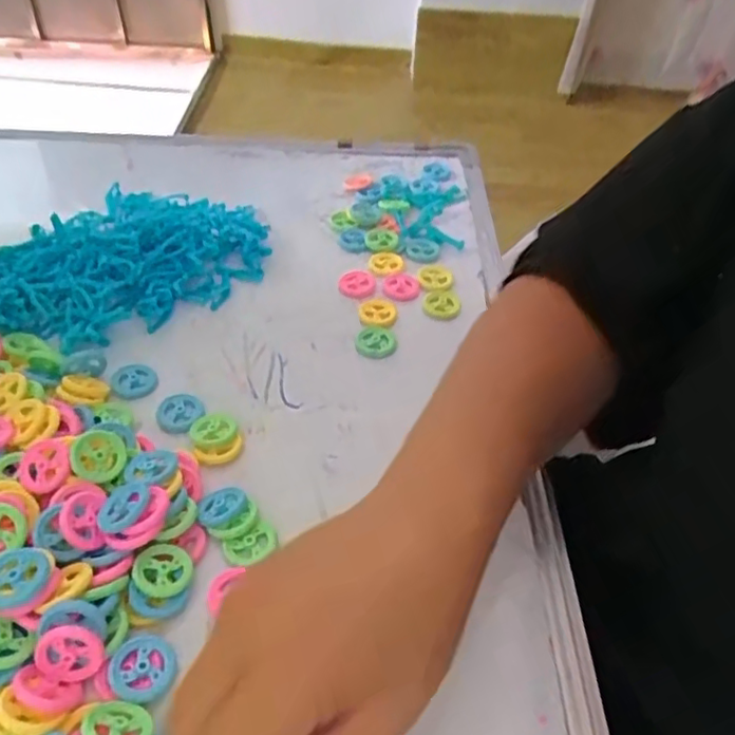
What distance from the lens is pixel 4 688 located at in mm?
291

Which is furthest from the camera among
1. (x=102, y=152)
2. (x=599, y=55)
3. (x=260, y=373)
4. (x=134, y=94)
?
(x=134, y=94)

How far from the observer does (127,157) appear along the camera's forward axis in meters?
0.724

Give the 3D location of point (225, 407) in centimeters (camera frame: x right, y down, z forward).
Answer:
(-9.5, 2.6, 43.1)

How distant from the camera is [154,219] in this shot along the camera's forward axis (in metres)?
0.540

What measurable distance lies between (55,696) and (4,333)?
10.64 inches

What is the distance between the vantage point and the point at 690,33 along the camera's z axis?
2.053m

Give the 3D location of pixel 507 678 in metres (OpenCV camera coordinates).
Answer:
(0.067, 0.150, 0.312)

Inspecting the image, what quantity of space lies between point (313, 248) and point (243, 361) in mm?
151

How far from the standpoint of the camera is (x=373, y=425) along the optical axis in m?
0.429

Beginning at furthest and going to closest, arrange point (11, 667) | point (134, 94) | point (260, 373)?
point (134, 94), point (260, 373), point (11, 667)

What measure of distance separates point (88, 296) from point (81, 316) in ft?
0.050

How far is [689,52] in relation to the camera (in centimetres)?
207.9

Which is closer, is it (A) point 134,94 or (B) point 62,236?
(B) point 62,236

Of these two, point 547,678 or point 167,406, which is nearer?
point 547,678

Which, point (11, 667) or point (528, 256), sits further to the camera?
point (528, 256)

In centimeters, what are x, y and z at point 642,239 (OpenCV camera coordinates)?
(14.0, -6.5, 32.9)

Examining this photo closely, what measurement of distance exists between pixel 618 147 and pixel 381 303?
189.5 cm

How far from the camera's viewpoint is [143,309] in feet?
1.584

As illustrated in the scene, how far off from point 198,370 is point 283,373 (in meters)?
0.063

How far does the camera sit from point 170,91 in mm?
2312

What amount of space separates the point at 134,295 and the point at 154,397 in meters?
0.093

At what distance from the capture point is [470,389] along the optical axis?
0.316 meters
